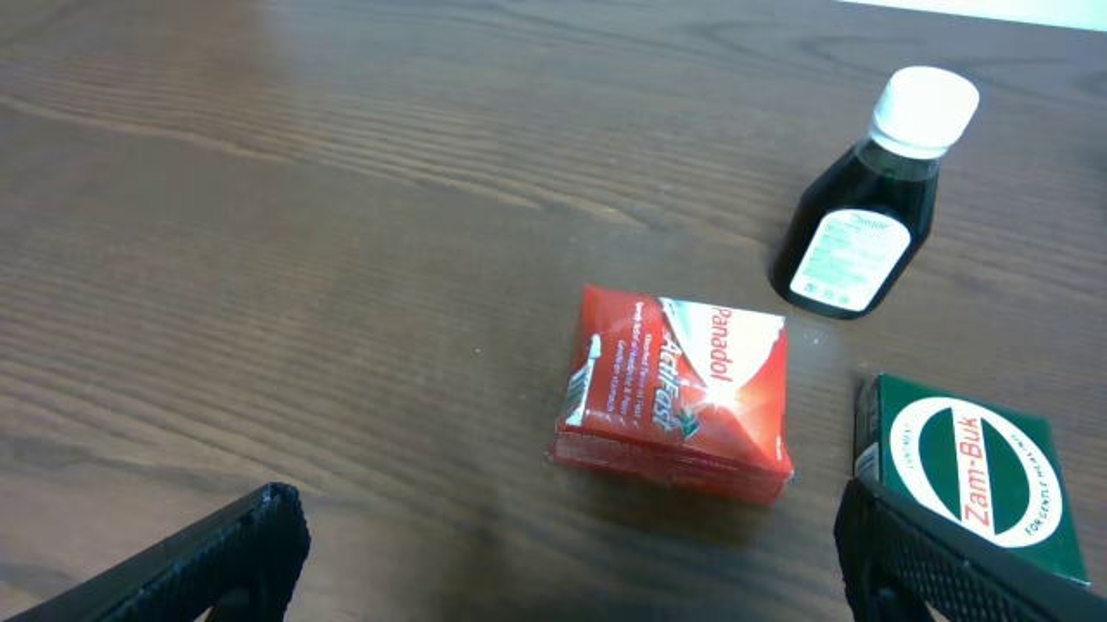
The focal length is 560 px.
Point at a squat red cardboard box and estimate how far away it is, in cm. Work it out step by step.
Location: (670, 417)
Opposite edges: (571, 371), (783, 412)
Size in pixels = √((783 − 571)² + (412 − 371)²) = 216 px
Physical size ≈ 7.9 cm
Depth = focal length × physical size / size in pixels = 560 × 7.9 / 216 = 20.5 cm
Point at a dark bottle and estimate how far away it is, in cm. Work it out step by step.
Location: (858, 230)
Opposite edges: (799, 307), (962, 79)
Size in pixels = √((962 − 799)² + (307 − 79)²) = 280 px
Physical size ≈ 11.2 cm
Depth = focal length × physical size / size in pixels = 560 × 11.2 / 280 = 22.4 cm
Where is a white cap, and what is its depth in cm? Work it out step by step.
Location: (927, 102)
Opposite edges: (902, 154), (944, 71)
Size in pixels = √((944 − 902)² + (154 − 71)²) = 93 px
Physical size ≈ 3.3 cm
Depth = focal length × physical size / size in pixels = 560 × 3.3 / 93 = 19.9 cm
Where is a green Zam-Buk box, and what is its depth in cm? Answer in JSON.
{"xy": [959, 451], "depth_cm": 20.0}
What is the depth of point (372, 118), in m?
0.374
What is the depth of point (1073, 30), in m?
0.469
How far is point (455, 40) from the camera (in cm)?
44.3
